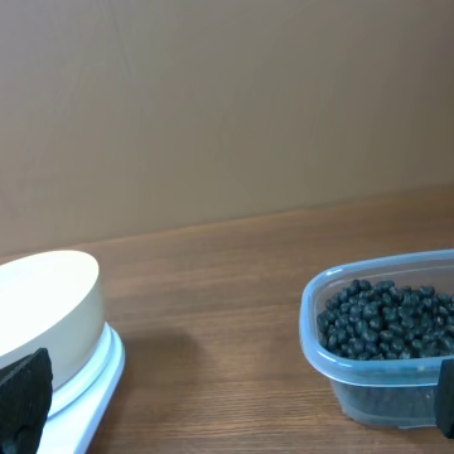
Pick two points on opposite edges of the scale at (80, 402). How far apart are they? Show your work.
Real span ≈ 3.8 cm
Edges: (64, 384), (107, 404)
Span in pixels = √((107 − 64)² + (404 − 384)²) = 47 px
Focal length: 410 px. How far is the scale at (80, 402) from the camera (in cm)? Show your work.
Distance = focal length × real span / span in pixels = 410 × 3.8 / 47 = 33.1 cm
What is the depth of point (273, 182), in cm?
62.0
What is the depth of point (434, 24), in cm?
50.6
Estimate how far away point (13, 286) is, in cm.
40.3
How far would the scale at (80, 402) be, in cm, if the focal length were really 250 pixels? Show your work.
Distance = focal length × real span / span in pixels = 250 × 3.8 / 47 = 20.2 cm
